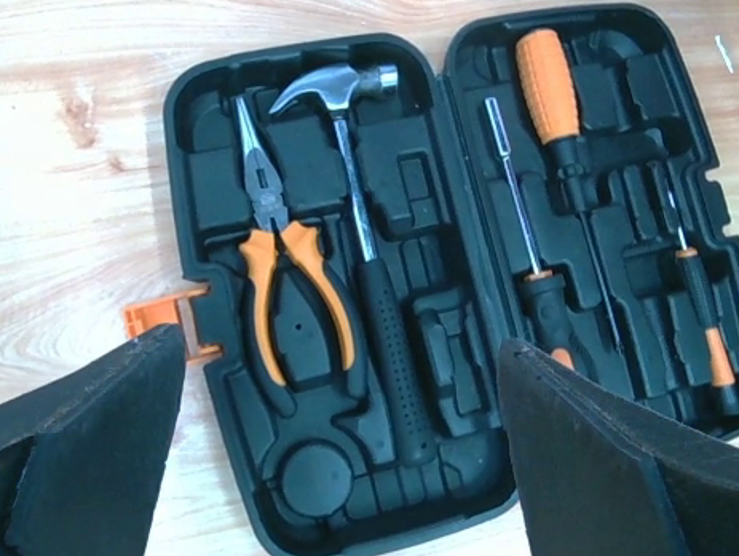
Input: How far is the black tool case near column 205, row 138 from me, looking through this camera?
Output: about 324 mm
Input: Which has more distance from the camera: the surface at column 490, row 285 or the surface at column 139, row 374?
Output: the surface at column 490, row 285
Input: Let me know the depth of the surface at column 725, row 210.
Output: about 358 mm
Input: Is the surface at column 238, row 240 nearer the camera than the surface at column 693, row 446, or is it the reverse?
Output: the surface at column 693, row 446
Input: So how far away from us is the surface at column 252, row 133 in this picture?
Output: about 318 mm
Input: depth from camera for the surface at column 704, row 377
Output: about 351 mm
